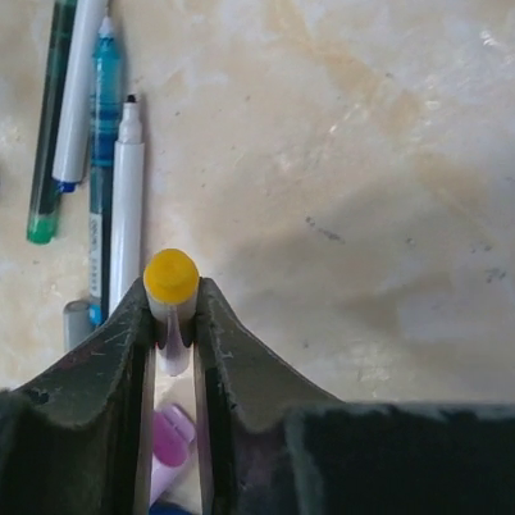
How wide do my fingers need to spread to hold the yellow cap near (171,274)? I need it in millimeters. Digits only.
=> 11
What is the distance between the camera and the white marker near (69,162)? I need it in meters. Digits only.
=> 0.186
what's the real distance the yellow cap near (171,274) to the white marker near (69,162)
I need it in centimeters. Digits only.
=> 8.9
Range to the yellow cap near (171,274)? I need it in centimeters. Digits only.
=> 11.0
